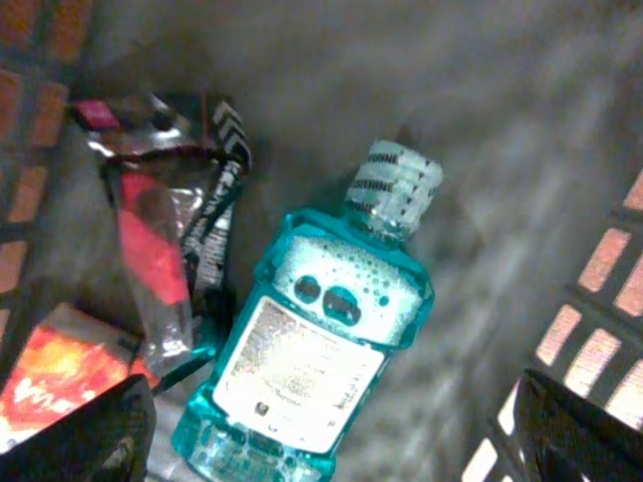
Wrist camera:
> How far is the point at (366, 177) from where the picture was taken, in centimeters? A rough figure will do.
17cm
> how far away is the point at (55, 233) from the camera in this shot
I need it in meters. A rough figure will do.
0.21m
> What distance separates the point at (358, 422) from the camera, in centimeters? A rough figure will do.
23cm
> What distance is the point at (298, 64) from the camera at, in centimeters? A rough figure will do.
19cm
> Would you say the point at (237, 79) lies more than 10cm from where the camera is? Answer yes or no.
Yes
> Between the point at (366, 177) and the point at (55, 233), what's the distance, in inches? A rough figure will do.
6in
